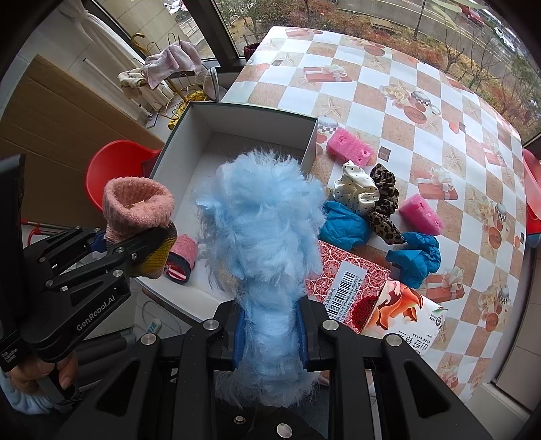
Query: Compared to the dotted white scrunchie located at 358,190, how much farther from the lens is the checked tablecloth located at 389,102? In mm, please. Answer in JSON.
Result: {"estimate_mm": 57}
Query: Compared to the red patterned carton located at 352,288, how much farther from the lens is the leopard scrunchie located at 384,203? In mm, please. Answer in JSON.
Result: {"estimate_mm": 97}
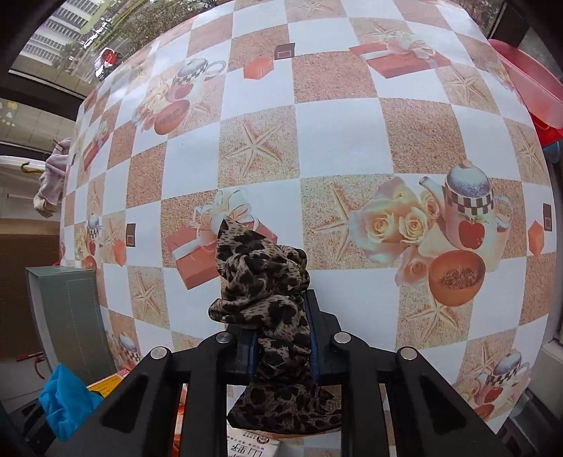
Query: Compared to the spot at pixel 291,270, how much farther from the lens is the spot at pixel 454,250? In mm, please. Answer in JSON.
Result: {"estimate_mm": 25}
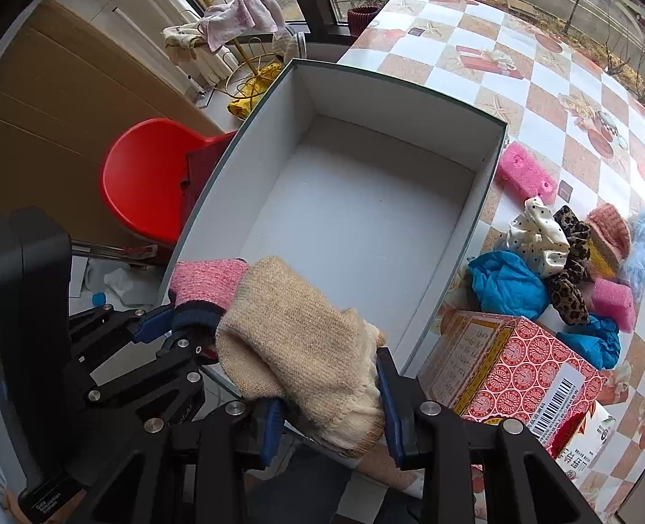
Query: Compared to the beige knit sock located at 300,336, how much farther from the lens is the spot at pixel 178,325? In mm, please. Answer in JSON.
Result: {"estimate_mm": 68}
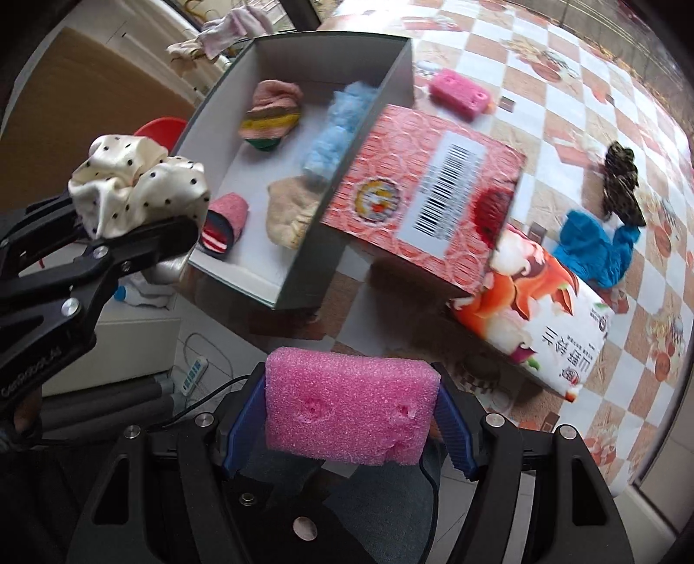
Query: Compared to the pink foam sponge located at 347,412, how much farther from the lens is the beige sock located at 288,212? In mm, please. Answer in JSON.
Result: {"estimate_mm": 149}
